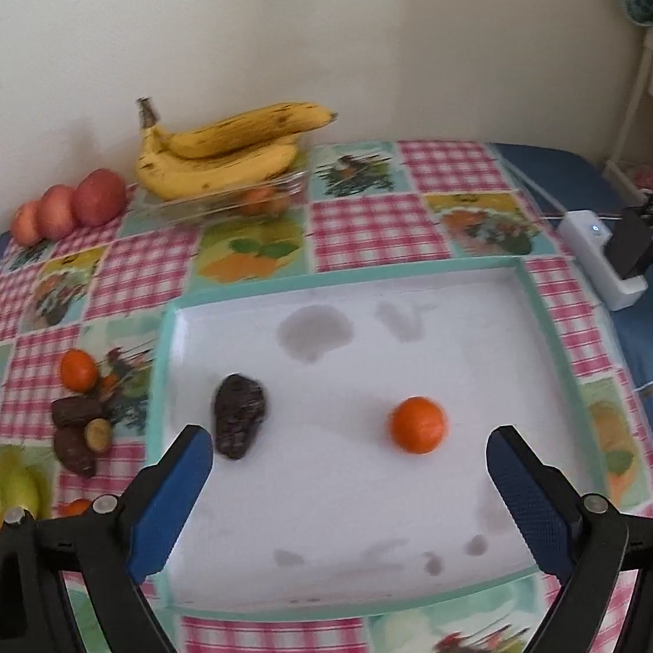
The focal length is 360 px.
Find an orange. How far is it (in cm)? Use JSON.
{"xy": [418, 423], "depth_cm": 20.9}
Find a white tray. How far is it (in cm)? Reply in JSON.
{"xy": [542, 303], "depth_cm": 25.4}
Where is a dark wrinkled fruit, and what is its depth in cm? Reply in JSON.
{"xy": [239, 413], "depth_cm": 21.9}
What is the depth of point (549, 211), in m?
0.369
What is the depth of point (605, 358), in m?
0.260
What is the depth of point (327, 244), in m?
0.333
